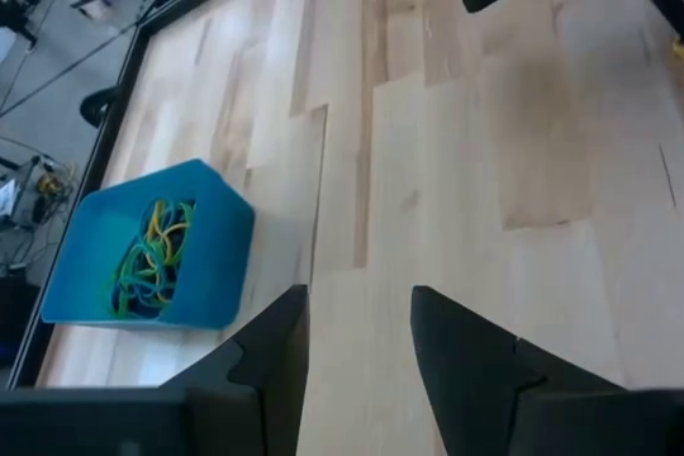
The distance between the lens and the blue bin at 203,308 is 29.4 cm.
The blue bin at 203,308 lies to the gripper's left.
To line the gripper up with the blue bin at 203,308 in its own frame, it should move 9.7 cm to the left and 9.7 cm down.
